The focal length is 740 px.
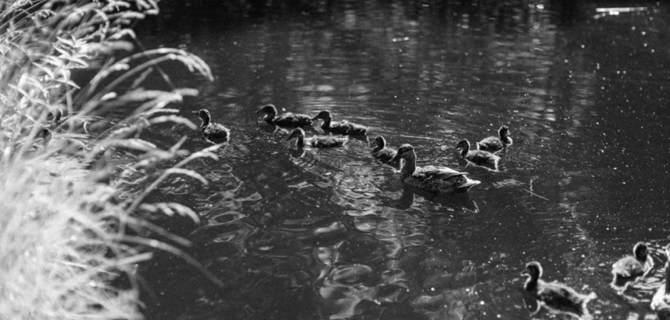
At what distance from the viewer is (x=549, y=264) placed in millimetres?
6480

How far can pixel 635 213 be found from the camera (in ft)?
24.4

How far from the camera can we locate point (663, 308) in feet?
18.2

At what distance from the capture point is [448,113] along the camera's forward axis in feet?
34.6

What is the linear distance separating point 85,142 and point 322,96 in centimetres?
430

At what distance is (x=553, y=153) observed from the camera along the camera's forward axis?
898 centimetres

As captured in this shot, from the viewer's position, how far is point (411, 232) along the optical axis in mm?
7043

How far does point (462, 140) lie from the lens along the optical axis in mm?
9031

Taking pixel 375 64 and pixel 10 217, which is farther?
pixel 375 64

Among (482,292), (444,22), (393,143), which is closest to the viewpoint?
(482,292)

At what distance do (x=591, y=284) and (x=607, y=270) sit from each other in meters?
0.31

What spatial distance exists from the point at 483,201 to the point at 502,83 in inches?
187

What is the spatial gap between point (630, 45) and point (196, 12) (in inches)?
404

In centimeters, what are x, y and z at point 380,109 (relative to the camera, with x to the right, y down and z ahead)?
(66, -74, 1079)

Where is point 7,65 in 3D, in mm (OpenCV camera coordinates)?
(-2393, -694, 5395)

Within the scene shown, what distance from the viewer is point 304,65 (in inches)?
518

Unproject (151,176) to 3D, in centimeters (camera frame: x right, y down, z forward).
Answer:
(-201, 18, 804)

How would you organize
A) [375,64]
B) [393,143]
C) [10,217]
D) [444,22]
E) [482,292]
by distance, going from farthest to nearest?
[444,22]
[375,64]
[393,143]
[482,292]
[10,217]

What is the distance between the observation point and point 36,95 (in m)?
6.04

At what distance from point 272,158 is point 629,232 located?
162 inches

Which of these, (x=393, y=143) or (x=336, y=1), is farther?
(x=336, y=1)

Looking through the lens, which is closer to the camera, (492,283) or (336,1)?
(492,283)

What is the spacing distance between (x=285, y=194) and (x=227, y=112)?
3.18 meters
